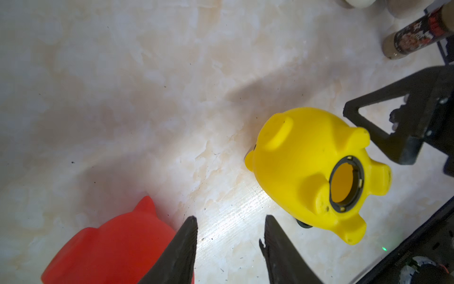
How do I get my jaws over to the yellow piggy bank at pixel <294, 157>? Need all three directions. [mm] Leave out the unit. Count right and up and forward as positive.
[51, 19, 39]
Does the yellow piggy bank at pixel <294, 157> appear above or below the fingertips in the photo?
above
